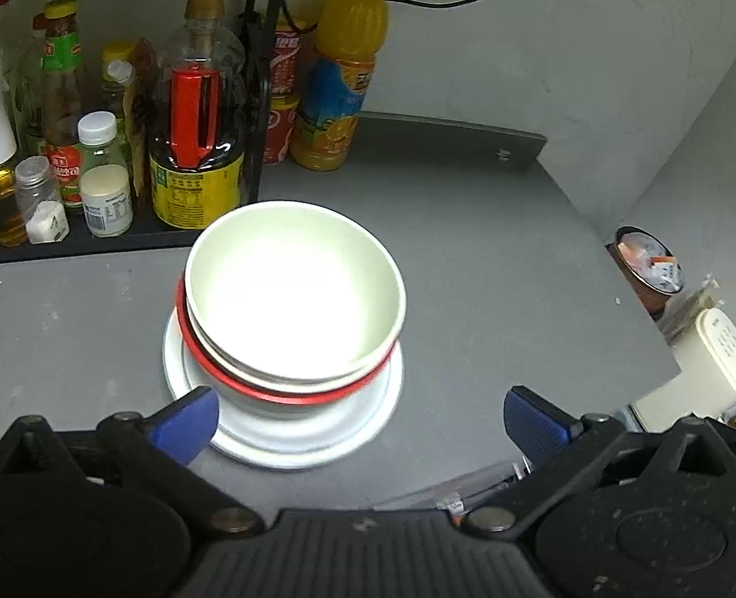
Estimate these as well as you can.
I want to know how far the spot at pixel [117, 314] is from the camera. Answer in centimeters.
36.3 centimeters
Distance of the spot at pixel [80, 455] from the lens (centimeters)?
7.9 centimeters
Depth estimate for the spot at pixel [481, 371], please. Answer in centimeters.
44.2 centimeters
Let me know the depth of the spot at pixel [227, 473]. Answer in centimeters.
31.4 centimeters
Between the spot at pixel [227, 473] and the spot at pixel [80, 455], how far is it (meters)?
0.260 meters
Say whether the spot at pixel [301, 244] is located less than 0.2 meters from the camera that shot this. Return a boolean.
False
